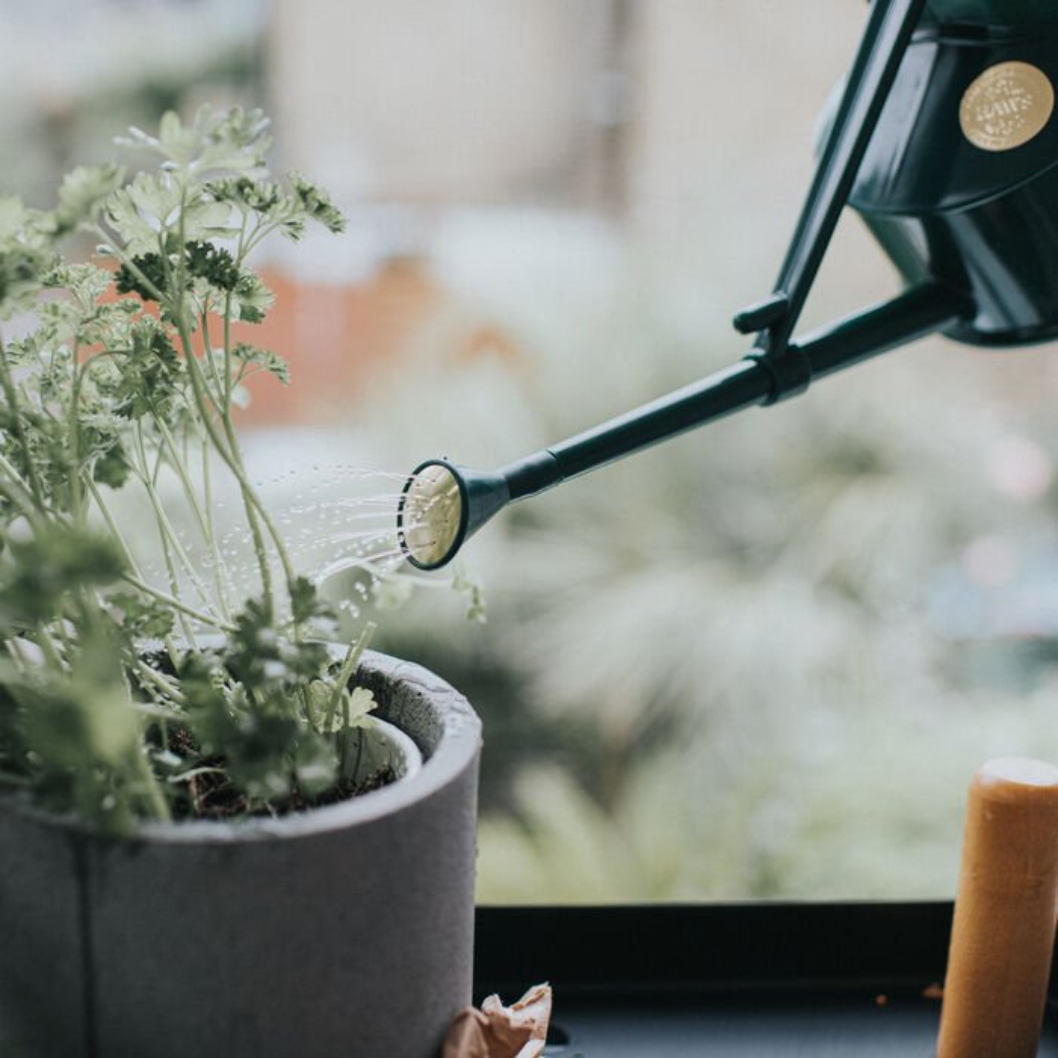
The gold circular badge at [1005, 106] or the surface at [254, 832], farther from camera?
gold circular badge at [1005, 106]

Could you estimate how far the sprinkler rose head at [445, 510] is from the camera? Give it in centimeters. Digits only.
55.2

